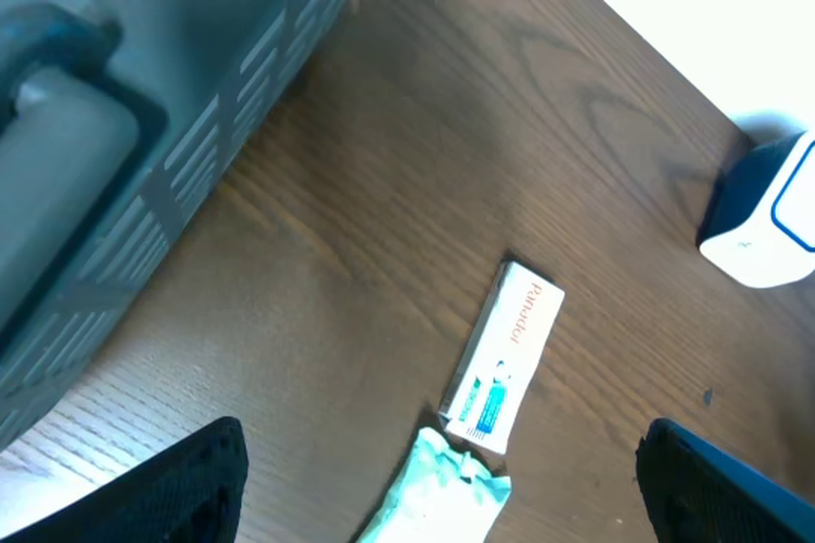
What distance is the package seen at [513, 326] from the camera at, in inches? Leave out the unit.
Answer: 14.0
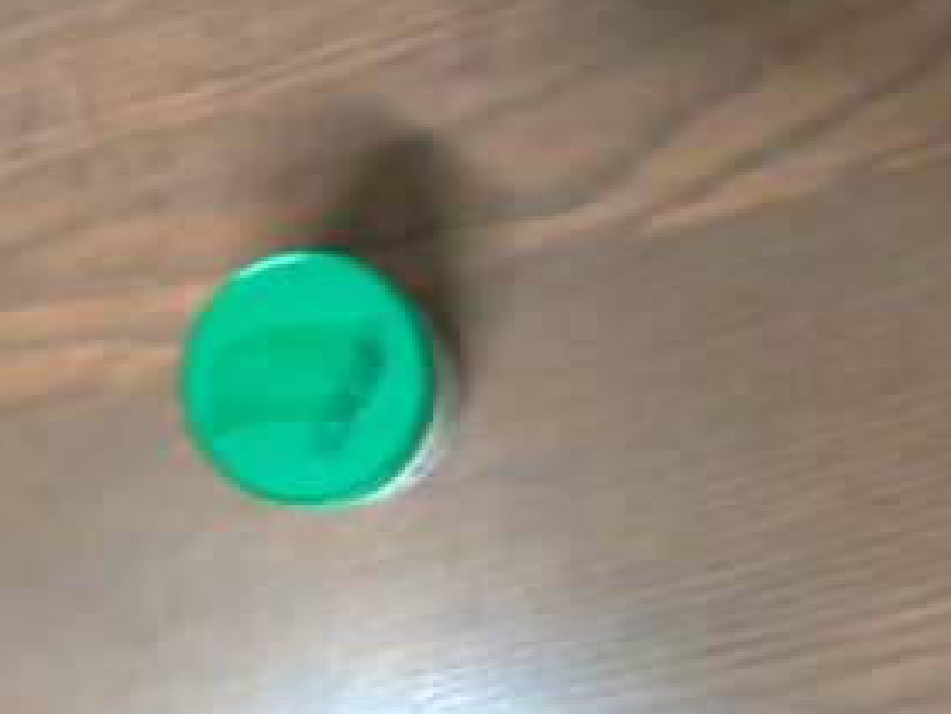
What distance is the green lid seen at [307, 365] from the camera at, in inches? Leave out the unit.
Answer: 11.3
